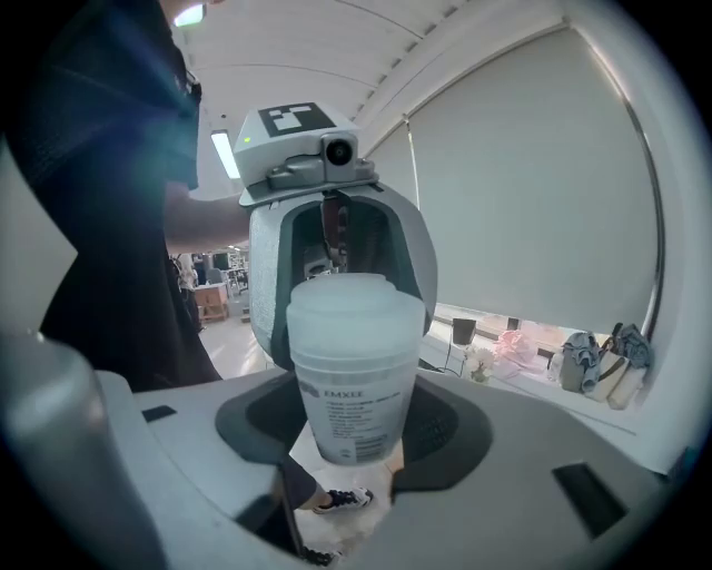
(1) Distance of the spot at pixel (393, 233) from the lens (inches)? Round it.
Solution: Roughly 4 in.
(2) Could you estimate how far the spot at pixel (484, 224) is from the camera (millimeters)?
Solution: Estimated at 990 mm.
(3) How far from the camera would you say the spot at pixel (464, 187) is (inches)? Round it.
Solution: It's 42 in away.
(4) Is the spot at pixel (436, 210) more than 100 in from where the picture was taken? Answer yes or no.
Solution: no
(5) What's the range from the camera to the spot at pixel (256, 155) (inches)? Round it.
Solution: The spot at pixel (256, 155) sits about 3 in away.
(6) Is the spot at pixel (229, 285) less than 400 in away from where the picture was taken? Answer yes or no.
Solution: yes
